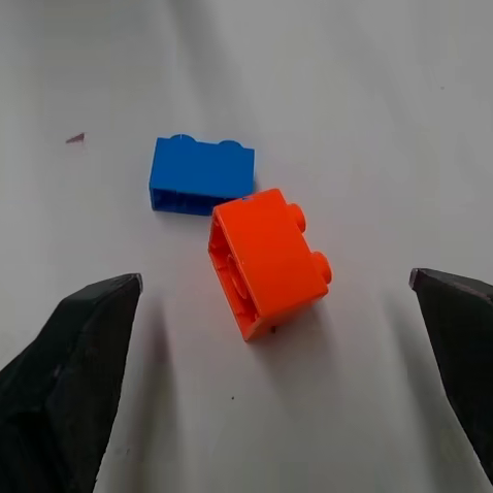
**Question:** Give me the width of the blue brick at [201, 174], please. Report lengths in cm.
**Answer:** 3.2

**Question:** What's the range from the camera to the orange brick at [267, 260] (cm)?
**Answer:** 10.2

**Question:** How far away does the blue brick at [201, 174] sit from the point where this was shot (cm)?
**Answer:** 12.7

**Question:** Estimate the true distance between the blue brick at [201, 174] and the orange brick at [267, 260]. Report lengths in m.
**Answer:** 0.041

